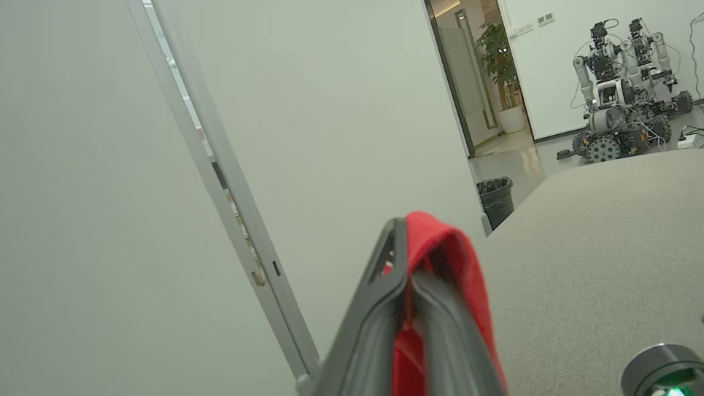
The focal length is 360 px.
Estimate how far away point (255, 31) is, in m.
0.822
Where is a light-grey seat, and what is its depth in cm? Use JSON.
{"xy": [625, 246], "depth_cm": 61.0}
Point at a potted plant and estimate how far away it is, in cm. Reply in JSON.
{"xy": [492, 42], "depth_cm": 433.0}
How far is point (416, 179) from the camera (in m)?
1.222
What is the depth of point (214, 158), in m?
0.732
